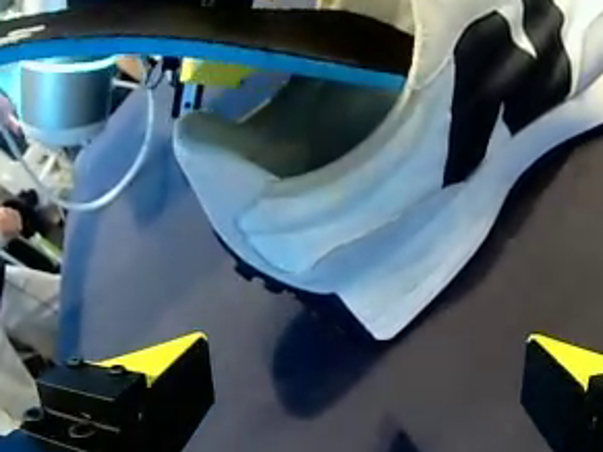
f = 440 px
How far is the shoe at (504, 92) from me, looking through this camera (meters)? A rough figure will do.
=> 0.15 meters or so.
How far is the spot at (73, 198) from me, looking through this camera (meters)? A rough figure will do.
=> 0.75 meters or so.
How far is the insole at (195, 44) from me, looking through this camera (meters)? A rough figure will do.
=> 0.11 meters or so.
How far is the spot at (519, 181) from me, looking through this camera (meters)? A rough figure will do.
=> 0.19 meters or so.
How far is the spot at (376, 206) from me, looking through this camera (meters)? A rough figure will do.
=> 0.15 meters or so.
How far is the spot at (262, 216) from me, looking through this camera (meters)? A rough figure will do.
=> 0.15 meters or so.
